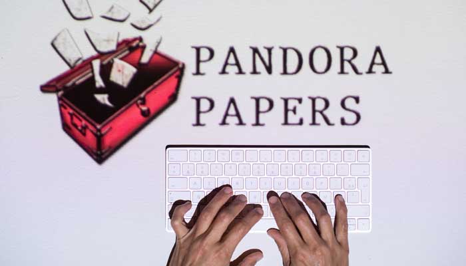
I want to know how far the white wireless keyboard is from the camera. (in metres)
Roughly 0.866 m from the viewpoint.
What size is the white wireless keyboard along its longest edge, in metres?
0.279 m or so.
